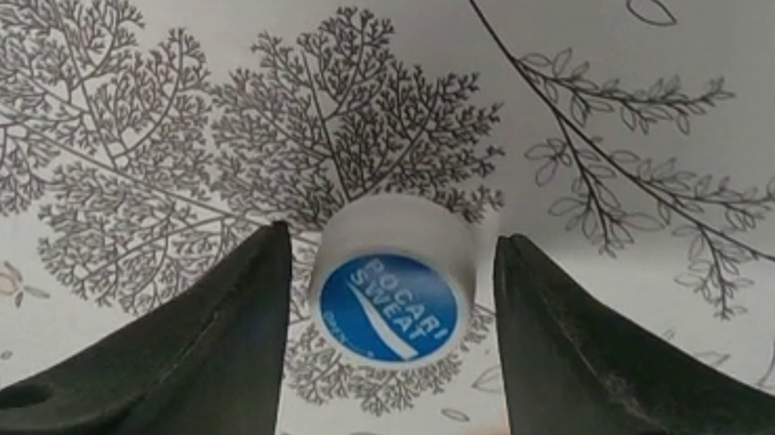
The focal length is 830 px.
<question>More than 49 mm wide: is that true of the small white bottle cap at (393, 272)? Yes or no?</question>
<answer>no</answer>
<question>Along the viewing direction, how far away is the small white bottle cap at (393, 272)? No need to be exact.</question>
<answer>0.14 m</answer>
